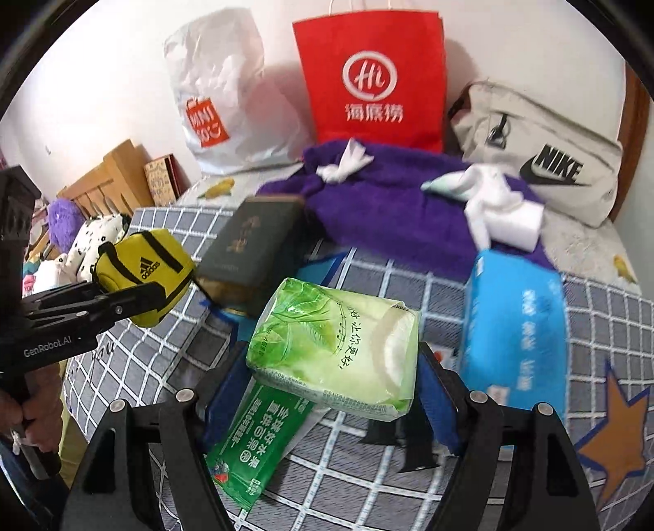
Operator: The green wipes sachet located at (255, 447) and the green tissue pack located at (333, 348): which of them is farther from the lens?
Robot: The green wipes sachet.
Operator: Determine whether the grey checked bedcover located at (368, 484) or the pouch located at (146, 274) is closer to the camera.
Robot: The grey checked bedcover.
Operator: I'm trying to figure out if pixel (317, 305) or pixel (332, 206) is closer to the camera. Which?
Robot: Pixel (317, 305).
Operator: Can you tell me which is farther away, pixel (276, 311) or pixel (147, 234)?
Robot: Pixel (147, 234).
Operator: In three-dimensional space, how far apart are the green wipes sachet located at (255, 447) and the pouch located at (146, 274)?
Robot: 6.4 inches.
